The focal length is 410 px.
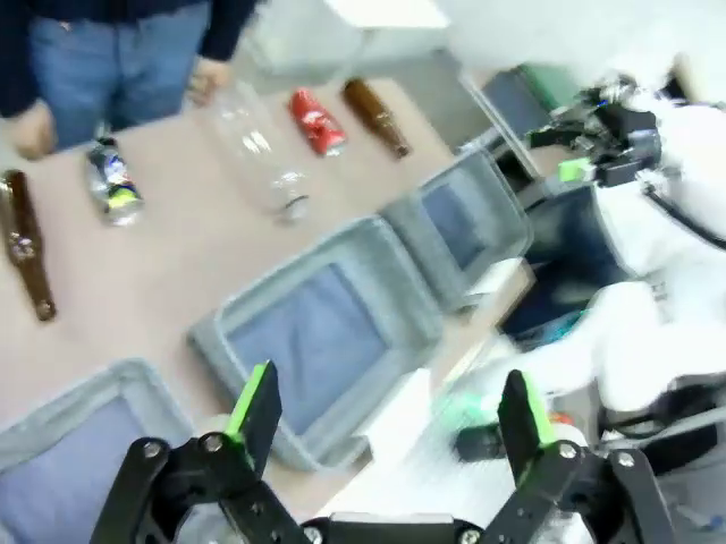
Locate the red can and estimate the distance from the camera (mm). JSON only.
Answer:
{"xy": [317, 121], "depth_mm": 674}

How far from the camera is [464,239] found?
32.50 inches

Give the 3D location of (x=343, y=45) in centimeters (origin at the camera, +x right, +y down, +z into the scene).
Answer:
(-11.7, -137.6, 217.1)

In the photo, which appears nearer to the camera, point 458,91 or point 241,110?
point 241,110

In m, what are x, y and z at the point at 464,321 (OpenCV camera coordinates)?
(0.185, 0.079, 0.730)

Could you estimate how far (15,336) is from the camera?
0.345 metres

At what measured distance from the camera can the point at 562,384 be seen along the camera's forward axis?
2.477 feet

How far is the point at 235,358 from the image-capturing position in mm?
381

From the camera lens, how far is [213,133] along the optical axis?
1.969 ft

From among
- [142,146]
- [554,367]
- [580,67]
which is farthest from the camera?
[580,67]

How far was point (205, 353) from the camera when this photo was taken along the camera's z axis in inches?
16.95

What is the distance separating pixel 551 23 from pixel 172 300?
10.696 feet

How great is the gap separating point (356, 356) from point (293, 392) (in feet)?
0.381

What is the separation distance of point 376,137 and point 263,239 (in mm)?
363

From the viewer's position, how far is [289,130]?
686 mm

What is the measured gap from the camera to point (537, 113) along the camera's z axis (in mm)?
1575

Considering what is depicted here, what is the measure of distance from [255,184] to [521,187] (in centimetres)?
151.8

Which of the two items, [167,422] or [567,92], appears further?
[567,92]
